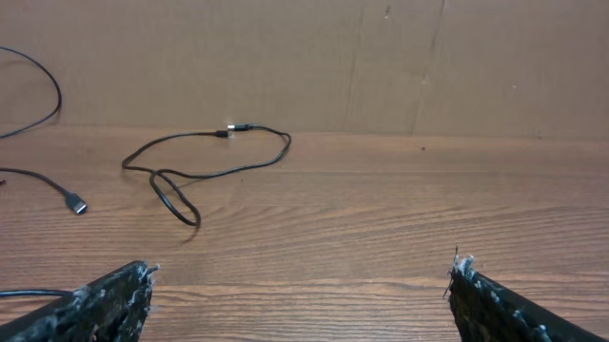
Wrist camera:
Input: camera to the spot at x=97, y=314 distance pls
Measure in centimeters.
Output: about 7.1 cm
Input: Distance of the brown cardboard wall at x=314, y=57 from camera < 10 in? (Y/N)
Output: N
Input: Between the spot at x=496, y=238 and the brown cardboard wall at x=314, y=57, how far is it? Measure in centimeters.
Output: about 41.0 cm
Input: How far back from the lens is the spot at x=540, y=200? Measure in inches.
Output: about 18.2 in
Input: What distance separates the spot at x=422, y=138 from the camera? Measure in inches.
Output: about 25.2 in
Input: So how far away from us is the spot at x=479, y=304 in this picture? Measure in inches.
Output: about 3.2 in
